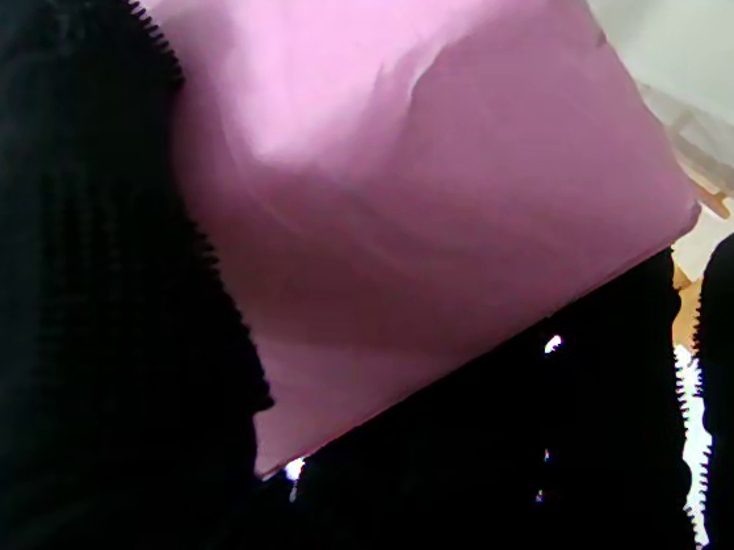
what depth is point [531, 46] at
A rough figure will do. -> approximately 7 centimeters
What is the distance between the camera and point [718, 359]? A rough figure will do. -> approximately 11 centimeters
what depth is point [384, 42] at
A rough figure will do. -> approximately 8 centimeters
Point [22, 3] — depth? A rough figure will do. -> approximately 8 centimeters
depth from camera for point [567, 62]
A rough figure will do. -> approximately 8 centimeters
